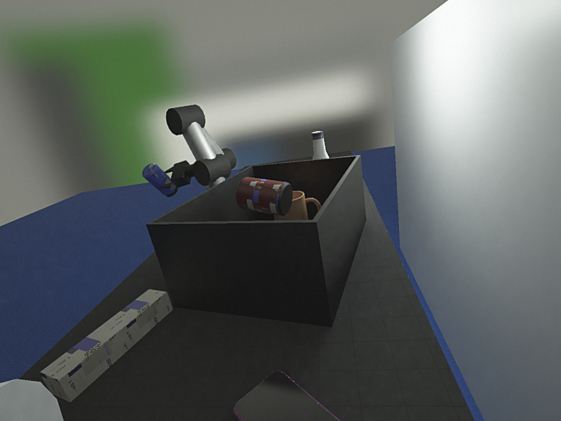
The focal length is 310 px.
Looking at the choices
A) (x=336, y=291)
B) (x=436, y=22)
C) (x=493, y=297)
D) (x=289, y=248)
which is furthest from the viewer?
(x=436, y=22)

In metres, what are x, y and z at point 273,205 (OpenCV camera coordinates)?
(-0.015, -0.011, 0.651)

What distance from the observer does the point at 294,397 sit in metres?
0.353

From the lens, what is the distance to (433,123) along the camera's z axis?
1.036m

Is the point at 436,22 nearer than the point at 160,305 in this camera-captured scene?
No

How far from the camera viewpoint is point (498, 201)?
678 millimetres

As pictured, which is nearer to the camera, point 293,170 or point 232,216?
point 232,216

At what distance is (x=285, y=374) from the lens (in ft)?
1.264

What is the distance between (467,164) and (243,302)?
683 millimetres

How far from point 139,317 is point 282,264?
26.0 centimetres

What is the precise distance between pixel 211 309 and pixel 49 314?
6.249ft

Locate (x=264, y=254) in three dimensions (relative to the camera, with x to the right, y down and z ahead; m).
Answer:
(-0.024, 0.064, 0.454)

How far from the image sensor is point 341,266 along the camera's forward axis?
20.61 inches

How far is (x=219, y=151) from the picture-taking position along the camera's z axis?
1119 millimetres

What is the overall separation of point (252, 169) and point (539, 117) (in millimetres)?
612

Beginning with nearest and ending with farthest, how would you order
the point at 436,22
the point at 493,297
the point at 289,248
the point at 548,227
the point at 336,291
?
the point at 289,248
the point at 336,291
the point at 548,227
the point at 493,297
the point at 436,22

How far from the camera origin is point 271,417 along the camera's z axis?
33.5 centimetres

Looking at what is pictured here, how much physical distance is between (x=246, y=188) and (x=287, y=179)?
184mm

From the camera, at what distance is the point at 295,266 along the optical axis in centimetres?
44.2

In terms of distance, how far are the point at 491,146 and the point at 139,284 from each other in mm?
833

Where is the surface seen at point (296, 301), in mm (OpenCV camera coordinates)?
(25, 136, 464)

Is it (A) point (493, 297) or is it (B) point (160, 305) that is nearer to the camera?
(B) point (160, 305)

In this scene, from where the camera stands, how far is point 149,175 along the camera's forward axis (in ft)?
3.843
